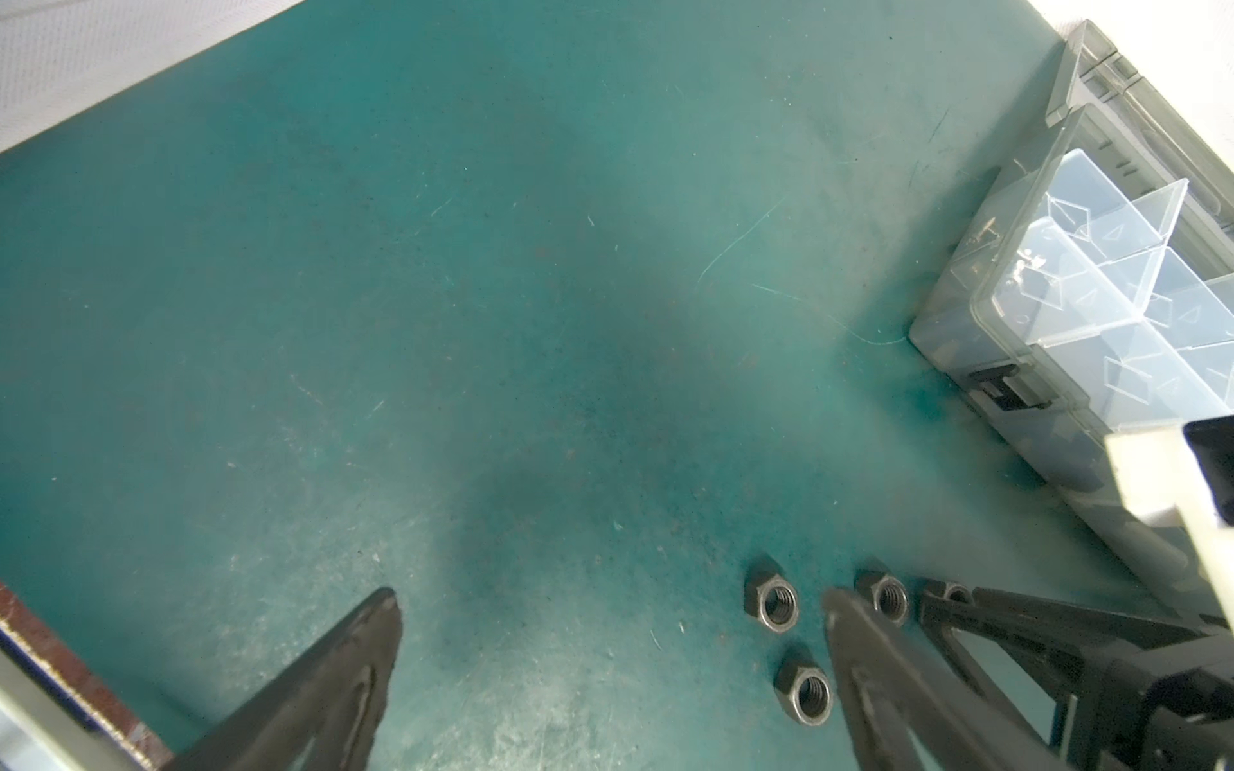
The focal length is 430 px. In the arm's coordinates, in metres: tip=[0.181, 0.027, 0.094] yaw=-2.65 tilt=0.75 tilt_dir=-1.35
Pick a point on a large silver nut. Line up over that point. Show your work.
Large silver nut: pixel (773, 606)
Where the gripper would land: (552, 562)
Offset right in the image: about 0.101 m
Offset up in the image: about -0.021 m
Image right, in the arm's axes = (cos(yaw), sin(yaw)) = (cos(-2.65), sin(-2.65)) = (-0.882, -0.472)
Image up, in the arm's axes = (-sin(yaw), cos(yaw)) = (0.472, -0.882)
Move = offset right * image right + offset up * image up = 0.101 * (-0.882, -0.472) + (-0.021) * (0.472, -0.882) = (-0.099, -0.029) m
Goal = tip + move = (0.181, 0.027) + (-0.099, -0.029) = (0.082, -0.002) m
Length of the move = sqrt((-0.099)^2 + (-0.029)^2) = 0.103 m
Lined up to begin with (within 0.02 m)? 0.103 >= 0.02, so no
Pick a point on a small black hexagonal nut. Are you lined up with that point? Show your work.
Small black hexagonal nut: pixel (803, 686)
Where the gripper would land: (552, 562)
Offset right in the image: about 0.114 m
Offset up in the image: about -0.053 m
Image right, in the arm's axes = (cos(yaw), sin(yaw)) = (cos(-2.65), sin(-2.65)) = (-0.882, -0.472)
Image up, in the arm's axes = (-sin(yaw), cos(yaw)) = (0.472, -0.882)
Move = offset right * image right + offset up * image up = 0.114 * (-0.882, -0.472) + (-0.053) * (0.472, -0.882) = (-0.126, -0.007) m
Goal = tip + move = (0.181, 0.027) + (-0.126, -0.007) = (0.055, 0.020) m
Length of the move = sqrt((-0.126)^2 + (-0.007)^2) = 0.126 m
Lined up (within 0.02 m)? 0.126 >= 0.02, so no
